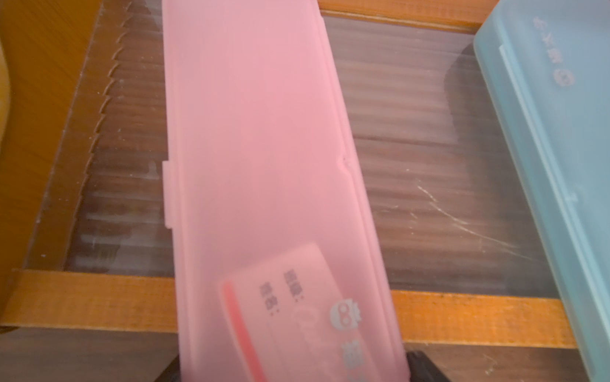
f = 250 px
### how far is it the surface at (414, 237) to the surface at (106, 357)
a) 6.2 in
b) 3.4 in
a)

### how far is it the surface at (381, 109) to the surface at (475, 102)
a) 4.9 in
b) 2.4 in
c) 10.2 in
b)

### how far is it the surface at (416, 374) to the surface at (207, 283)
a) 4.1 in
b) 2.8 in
b)

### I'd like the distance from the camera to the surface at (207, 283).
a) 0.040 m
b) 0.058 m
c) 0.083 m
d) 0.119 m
c)

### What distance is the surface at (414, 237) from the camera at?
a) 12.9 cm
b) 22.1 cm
a)

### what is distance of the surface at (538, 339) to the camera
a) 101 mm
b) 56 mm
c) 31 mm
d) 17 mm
a)

